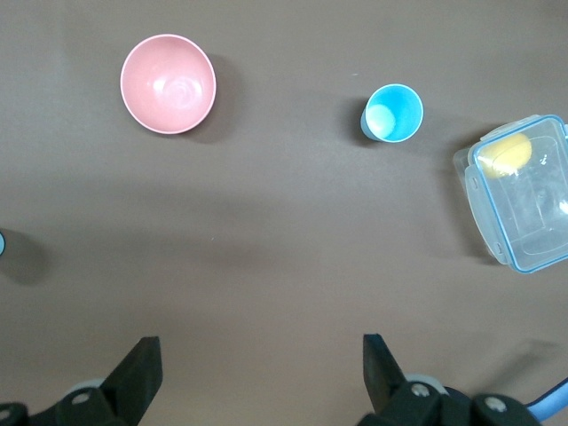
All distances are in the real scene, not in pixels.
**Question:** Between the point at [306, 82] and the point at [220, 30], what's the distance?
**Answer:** About 0.150 m.

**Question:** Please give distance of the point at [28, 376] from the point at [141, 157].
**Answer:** Close to 0.431 m.

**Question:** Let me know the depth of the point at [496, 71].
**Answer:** Somewhere near 0.517 m.

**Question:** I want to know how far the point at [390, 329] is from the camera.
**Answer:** 0.570 m from the camera.

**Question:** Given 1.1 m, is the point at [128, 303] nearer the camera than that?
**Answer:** Yes

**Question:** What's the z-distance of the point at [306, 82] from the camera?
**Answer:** Depth: 0.522 m.

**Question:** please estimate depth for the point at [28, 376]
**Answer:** Depth: 0.587 m.

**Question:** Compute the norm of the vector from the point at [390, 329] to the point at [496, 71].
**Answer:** It's about 0.438 m.

